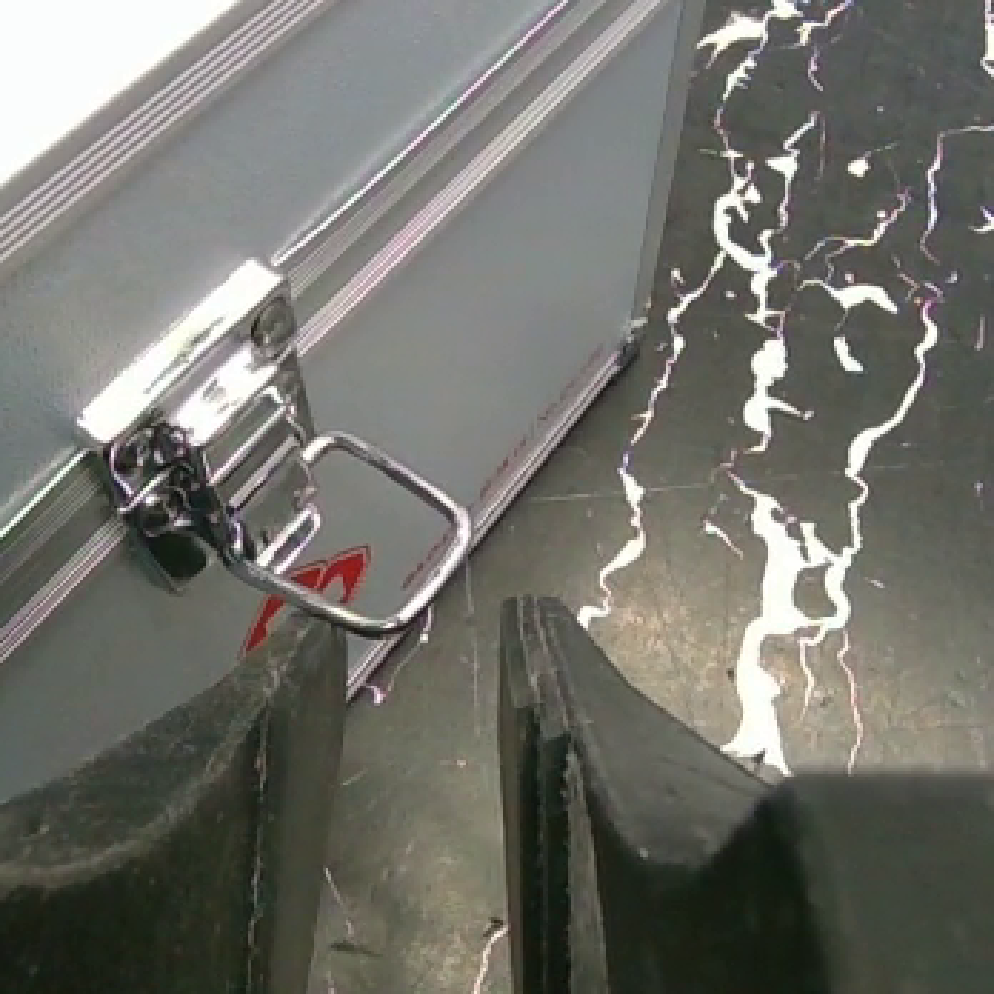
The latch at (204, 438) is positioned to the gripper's left.
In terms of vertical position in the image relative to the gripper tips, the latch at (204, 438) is further up.
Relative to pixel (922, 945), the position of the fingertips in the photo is higher.
